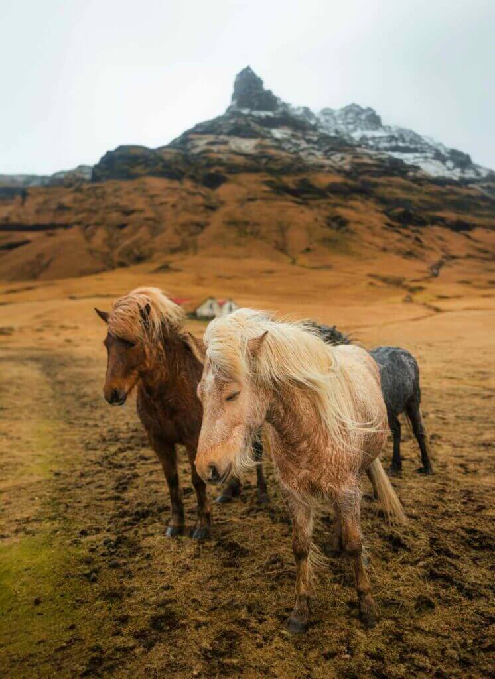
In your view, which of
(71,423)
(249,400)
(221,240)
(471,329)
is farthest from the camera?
(221,240)

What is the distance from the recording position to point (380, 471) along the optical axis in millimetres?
3963

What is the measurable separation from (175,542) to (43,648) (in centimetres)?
145

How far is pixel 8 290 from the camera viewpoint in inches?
1909

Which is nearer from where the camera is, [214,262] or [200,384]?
[200,384]

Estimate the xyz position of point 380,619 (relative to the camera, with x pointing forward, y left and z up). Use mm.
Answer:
(2826, -995, -2096)

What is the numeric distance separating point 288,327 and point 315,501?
135 centimetres

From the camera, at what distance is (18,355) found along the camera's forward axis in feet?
55.9

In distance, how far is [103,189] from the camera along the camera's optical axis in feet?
261

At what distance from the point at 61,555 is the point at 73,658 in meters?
1.29

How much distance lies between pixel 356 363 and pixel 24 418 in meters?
7.64

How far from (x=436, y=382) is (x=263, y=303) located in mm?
24827

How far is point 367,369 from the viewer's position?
3.59m

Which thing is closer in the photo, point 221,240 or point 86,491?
point 86,491

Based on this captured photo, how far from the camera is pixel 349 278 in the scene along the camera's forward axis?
4941 cm

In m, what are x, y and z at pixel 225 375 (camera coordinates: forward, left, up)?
(2.28, 0.13, -0.22)

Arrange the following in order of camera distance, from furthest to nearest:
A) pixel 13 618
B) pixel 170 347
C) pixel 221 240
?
pixel 221 240 → pixel 170 347 → pixel 13 618

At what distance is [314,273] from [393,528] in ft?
167

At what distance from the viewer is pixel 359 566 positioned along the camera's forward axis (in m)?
2.84

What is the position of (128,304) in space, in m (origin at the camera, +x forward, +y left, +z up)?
(3.82, 1.20, 0.35)

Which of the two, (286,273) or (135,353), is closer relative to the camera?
(135,353)

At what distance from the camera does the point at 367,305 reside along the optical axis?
36.2 m

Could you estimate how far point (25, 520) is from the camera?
430 centimetres
